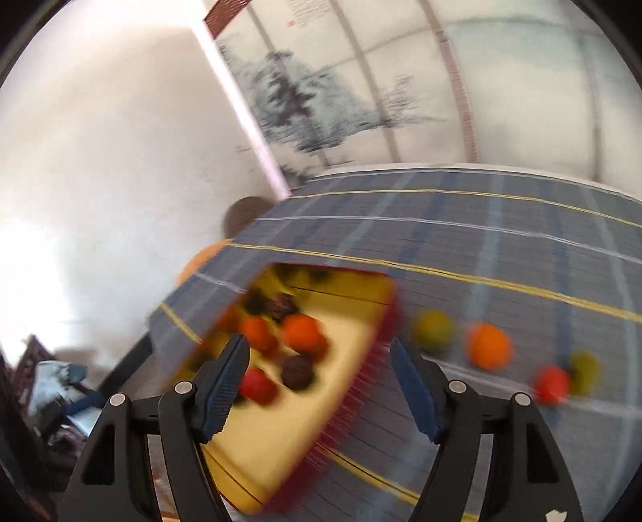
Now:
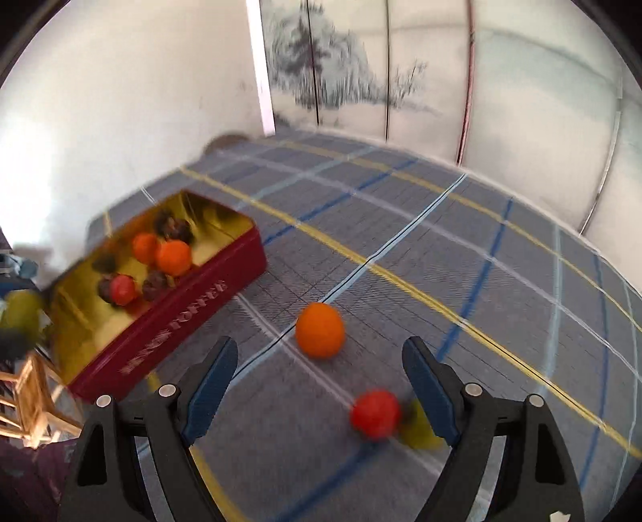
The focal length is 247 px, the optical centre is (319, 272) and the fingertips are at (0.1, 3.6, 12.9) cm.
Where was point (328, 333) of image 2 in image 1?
[499, 347]
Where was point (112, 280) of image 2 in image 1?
[241, 379]
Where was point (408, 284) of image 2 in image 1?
[520, 285]
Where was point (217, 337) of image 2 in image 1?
[392, 392]
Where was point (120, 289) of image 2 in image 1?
[253, 386]
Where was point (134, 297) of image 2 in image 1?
[271, 388]
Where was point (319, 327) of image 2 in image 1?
[492, 345]
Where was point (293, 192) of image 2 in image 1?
[373, 237]
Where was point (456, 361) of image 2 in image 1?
[578, 330]
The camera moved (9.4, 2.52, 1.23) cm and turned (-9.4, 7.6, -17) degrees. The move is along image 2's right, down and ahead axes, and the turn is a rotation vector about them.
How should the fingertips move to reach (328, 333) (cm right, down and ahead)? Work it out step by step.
Same point in image 1: (499, 347)
Lens distortion: too large to triangulate
Estimated depth ≈ 15.5 cm
Right of the camera = (x - centre x) × depth / focal length = (328 - 319) × 15.5 / 247 = 0.6 cm
Down from the camera = (y - centre y) × depth / focal length = (333 - 272) × 15.5 / 247 = 3.8 cm
Offset = (right, down, depth) - fingertips = (0.6, 3.8, 15.5) - (0.1, 3.6, 12.9) = (0.5, 0.2, 2.6) cm
Between the fingers? no
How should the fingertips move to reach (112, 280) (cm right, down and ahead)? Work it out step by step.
Same point in image 1: (241, 379)
Lens distortion: too large to triangulate
Estimated depth ≈ 20.8 cm
Right of the camera ≈ -23.6 cm
Down from the camera ≈ 0.9 cm
Offset = (right, down, depth) - fingertips = (-23.6, 0.9, 20.8) - (0.1, 3.6, 12.9) = (-23.7, -2.7, 7.9) cm
Between the fingers? no
